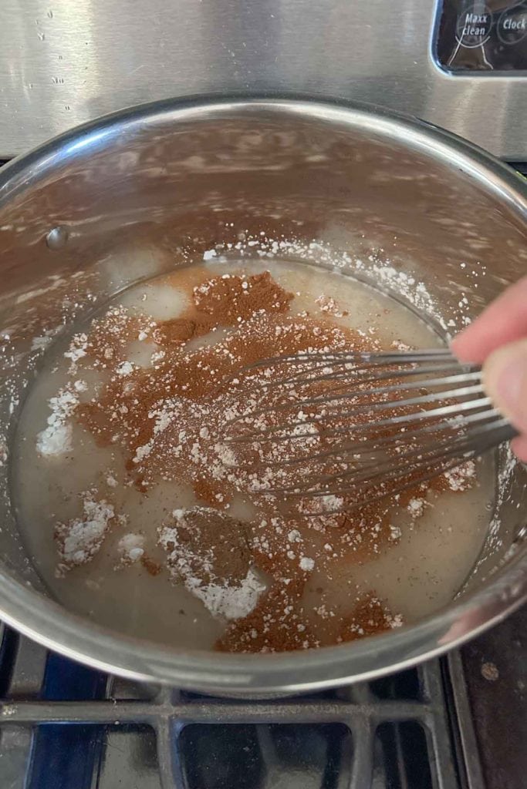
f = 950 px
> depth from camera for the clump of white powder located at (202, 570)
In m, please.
Somewhere near 0.351m.
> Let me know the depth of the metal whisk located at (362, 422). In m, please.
Approximately 0.387m.
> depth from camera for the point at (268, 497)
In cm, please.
Looks like 36.9cm.
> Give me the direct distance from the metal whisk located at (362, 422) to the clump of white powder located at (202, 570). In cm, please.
Close to 9.0cm.
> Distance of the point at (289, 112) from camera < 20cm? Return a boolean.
False
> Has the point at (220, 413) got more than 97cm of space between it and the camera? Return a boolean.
False
